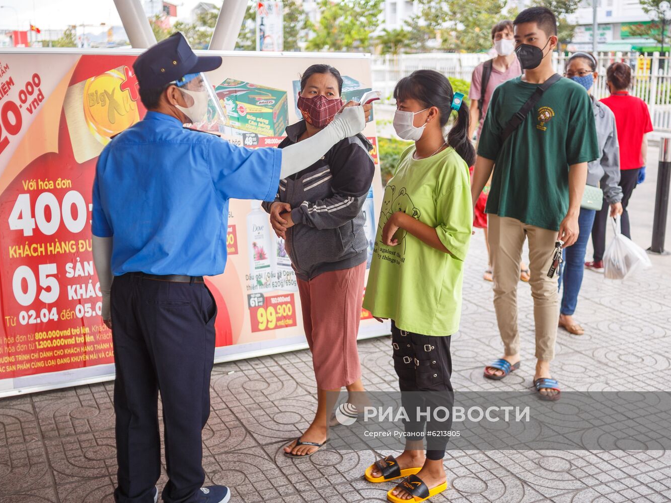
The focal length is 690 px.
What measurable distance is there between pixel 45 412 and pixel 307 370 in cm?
158

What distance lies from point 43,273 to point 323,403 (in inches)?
73.7

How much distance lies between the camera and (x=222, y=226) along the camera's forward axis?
8.83 ft

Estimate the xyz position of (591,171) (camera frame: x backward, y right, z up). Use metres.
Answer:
(-4.75, 1.77, 0.55)

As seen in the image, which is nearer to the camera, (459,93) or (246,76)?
(459,93)

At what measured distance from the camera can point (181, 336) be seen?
8.68ft

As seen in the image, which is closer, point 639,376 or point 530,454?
point 530,454

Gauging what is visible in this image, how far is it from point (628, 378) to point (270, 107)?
284 centimetres

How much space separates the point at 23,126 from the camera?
3.96m

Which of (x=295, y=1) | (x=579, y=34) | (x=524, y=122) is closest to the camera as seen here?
(x=524, y=122)

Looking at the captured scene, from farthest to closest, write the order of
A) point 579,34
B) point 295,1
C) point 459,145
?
point 579,34, point 295,1, point 459,145

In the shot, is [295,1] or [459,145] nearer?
[459,145]

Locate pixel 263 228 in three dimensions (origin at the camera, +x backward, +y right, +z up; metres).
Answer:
(-4.57, -0.48, 0.16)

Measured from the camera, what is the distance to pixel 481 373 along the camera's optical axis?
4.39 m

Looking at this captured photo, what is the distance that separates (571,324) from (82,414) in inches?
134

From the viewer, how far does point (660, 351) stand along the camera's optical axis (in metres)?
4.69

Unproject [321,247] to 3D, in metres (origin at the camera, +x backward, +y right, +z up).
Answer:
(-3.30, -0.07, 0.02)

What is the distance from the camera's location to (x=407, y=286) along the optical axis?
3.00 metres

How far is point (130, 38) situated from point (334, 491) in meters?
3.16

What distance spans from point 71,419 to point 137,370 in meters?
1.35

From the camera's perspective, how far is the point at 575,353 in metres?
4.70

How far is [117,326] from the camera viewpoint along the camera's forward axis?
8.91ft

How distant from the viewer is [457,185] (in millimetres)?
2858
